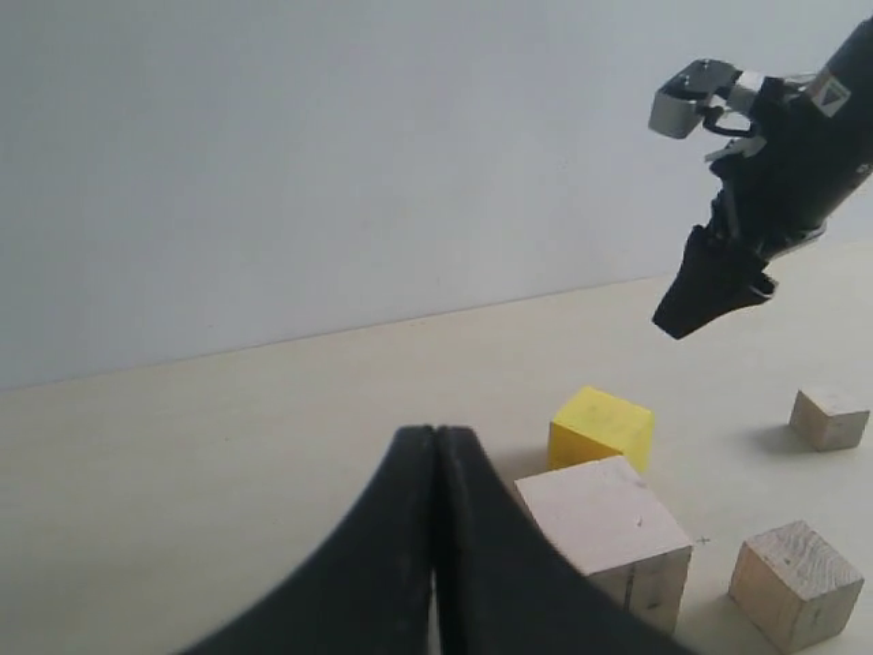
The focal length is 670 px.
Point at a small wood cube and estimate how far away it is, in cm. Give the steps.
Position in the image: (795, 587)
Edge pixels: (755, 624), (833, 547)
Apparent span = √((833 − 755)² + (624 − 547)²) = 110 px
Real span ≈ 6.8 cm
Distance from the camera = focal length × real span ÷ apparent span = 670 × 6.8 ÷ 110 = 41.4 cm
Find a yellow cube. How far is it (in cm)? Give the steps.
Position in the image: (598, 426)
Edge pixels: (550, 427), (653, 430)
Apparent span = √((653 − 550)² + (430 − 427)²) = 103 px
Real span ≈ 8.1 cm
Distance from the camera = focal length × real span ÷ apparent span = 670 × 8.1 ÷ 103 = 52.7 cm
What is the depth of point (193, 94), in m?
0.610
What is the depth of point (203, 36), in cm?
59.2
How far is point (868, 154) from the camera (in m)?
0.337
